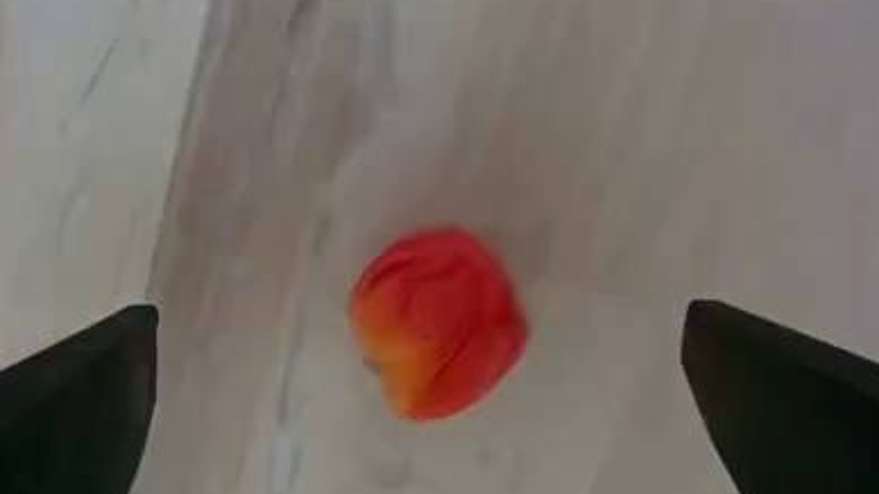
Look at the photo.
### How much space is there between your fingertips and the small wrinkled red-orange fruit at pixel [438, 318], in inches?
My estimate: 0.2 inches.

